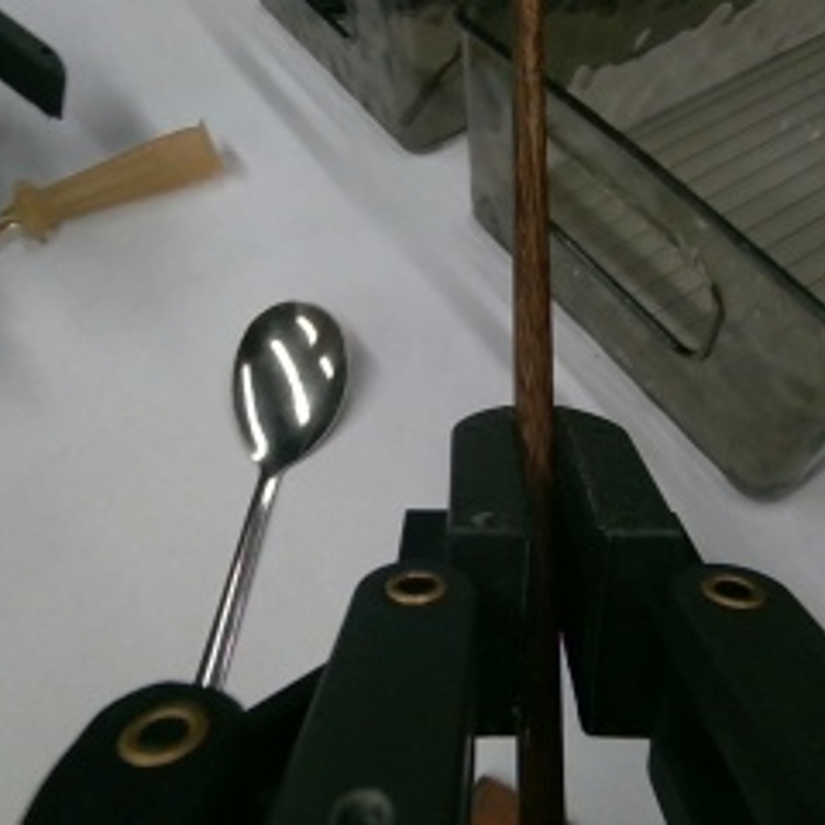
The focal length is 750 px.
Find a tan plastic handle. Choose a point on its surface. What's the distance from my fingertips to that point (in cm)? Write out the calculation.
Where the fingertips would meet: pixel (515, 456), depth ≈ 11.2 cm
Tan plastic handle: pixel (170, 163), depth ≈ 28.6 cm
Ahead = object depth − fingertip depth = 28.6 − 11.2 = 17.4 cm
Right of the fingertips ≈ -11.9 cm
Down from the fingertips ≈ -10.2 cm
Total distance = √(ahead² + right² + down²) = √(17.4² + (-11.9)² + (-10.2)²) = 23.4 cm
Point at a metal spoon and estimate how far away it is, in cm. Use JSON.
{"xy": [293, 345], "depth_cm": 22.7}
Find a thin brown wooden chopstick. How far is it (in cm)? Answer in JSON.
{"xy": [541, 713], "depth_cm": 8.0}
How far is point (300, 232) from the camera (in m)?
0.278
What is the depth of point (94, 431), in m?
0.236
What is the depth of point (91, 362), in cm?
25.2
